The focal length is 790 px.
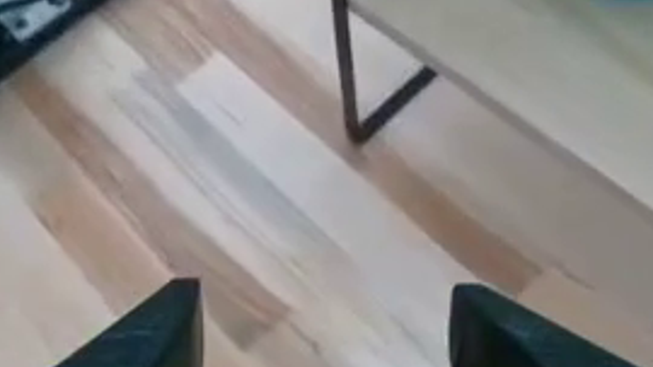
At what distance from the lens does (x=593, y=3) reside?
0.378 metres

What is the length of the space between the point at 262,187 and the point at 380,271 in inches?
3.81

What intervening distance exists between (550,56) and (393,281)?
17.4 centimetres

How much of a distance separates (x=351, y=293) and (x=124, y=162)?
18.2 cm

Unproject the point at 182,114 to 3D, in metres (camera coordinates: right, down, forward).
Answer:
(-0.102, -0.049, 0.549)

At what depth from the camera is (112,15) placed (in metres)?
0.598

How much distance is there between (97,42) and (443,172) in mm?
277

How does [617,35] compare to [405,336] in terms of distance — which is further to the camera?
[405,336]

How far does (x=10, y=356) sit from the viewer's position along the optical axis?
0.472 m

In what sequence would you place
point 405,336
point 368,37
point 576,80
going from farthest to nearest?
point 368,37 > point 405,336 > point 576,80

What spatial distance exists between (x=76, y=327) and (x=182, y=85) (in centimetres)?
18.8

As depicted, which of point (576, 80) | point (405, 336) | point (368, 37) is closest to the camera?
point (576, 80)

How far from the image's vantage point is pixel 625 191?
334 millimetres

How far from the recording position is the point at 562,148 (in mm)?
348

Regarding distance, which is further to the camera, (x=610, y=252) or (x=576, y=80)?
(x=610, y=252)

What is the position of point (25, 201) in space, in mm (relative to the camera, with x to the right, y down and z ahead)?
(-207, 12, 524)

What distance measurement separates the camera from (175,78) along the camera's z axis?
564 millimetres

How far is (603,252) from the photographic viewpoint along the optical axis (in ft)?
1.579

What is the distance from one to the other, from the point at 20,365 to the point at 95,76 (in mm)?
218

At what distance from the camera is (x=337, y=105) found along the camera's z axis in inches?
21.46

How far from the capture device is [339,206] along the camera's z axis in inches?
19.99

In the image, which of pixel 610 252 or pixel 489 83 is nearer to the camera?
pixel 489 83

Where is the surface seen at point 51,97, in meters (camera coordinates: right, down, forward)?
(-0.203, -0.063, 0.564)
